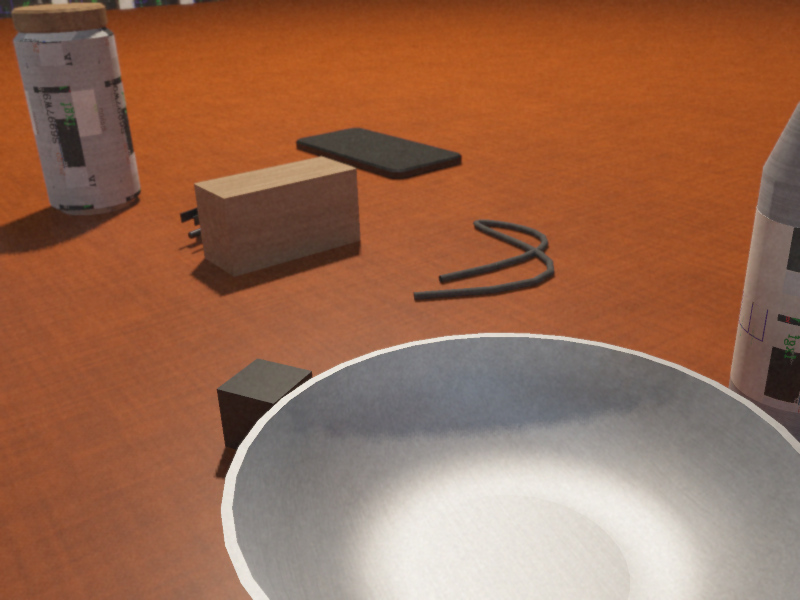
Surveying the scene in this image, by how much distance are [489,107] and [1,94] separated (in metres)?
0.683

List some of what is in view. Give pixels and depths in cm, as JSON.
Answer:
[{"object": "phone", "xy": [379, 152], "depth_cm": 70.4}, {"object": "block", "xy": [277, 214], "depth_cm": 48.2}]

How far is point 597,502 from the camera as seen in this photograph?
0.892 feet

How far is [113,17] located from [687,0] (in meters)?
1.547

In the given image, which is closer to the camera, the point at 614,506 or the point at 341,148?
the point at 614,506

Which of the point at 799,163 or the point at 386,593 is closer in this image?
the point at 386,593

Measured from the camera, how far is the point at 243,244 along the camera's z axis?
0.474 meters

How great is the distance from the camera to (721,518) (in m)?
0.246

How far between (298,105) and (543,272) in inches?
23.00

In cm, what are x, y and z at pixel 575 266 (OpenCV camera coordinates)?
(10.4, -2.0, 47.4)

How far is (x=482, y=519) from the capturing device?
0.267 m

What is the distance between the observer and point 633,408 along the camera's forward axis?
28.7 cm

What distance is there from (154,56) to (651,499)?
1.360m

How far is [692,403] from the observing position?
0.273 meters

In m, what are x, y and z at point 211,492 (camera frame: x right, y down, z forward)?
(-0.069, 0.070, 0.291)

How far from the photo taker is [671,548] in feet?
0.814

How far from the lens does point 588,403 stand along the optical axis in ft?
0.968

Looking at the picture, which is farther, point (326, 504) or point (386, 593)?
point (326, 504)
